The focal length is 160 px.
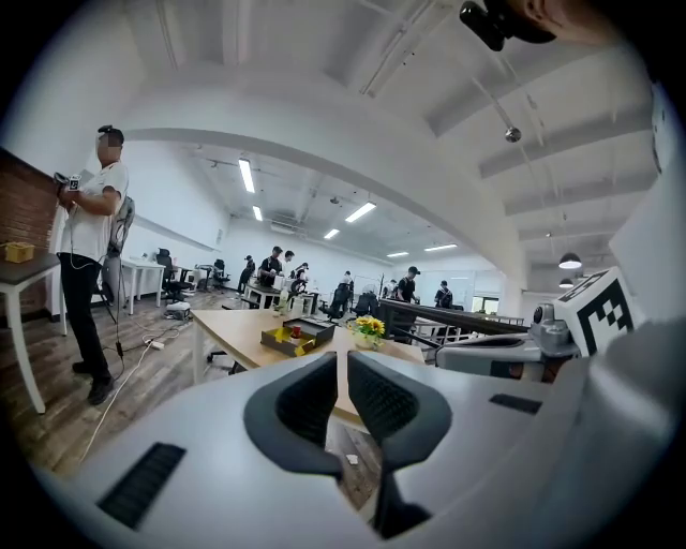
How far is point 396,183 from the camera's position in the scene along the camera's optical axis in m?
1.625

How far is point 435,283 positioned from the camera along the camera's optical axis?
5445 mm

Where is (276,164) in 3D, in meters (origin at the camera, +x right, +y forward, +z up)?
(-1.548, 3.100, 2.490)

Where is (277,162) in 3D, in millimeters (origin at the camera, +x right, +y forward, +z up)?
(-1489, 3018, 2481)

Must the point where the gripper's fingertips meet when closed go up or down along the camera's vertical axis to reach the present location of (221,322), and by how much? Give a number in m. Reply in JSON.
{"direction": "down", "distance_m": 0.197}

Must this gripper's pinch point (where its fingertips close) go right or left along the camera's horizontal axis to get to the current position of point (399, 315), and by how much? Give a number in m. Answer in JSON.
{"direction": "right", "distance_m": 0.626}

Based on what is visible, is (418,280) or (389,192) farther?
(418,280)

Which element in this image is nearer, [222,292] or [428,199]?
[428,199]

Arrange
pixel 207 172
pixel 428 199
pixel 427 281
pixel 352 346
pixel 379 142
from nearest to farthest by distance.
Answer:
pixel 352 346
pixel 379 142
pixel 428 199
pixel 207 172
pixel 427 281

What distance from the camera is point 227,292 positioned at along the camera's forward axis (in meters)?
4.899

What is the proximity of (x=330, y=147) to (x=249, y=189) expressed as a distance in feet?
9.459

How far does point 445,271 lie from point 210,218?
8.048 m

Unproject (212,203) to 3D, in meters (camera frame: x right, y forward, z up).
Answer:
(-3.943, 3.837, 2.135)

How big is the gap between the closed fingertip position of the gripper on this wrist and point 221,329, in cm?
80.1

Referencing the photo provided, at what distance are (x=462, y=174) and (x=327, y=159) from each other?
252.8cm

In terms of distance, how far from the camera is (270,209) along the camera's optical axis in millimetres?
5567

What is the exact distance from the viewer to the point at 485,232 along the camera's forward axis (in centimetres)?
246.5

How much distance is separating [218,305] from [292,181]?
140.56 inches

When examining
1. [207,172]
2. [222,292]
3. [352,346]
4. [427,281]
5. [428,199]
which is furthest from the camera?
[427,281]

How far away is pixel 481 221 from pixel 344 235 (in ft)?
15.180

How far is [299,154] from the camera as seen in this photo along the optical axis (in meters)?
1.283

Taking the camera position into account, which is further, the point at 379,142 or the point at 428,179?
the point at 428,179

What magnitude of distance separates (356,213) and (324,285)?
3301 millimetres

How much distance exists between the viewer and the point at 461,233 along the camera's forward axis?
214.8cm

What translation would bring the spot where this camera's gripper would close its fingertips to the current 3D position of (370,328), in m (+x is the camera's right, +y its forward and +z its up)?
(0.134, 0.742, -0.244)

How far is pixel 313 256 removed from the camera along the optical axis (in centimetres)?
628.2

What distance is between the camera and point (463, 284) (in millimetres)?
4898
